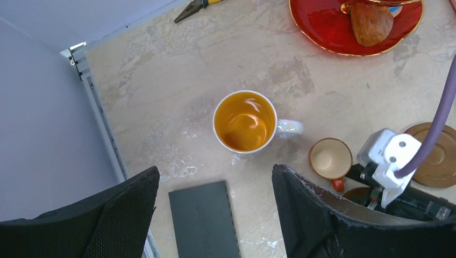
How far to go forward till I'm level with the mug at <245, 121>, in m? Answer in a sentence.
The approach depth from the fingertips to the mug at <245, 121> is about 0.218 m.
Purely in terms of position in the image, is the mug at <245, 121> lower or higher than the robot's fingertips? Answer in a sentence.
The mug at <245, 121> is higher in the image.
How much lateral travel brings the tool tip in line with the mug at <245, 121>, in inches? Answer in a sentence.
In the left-right direction, the mug at <245, 121> is displaced from the claw by 1.3 in to the right.
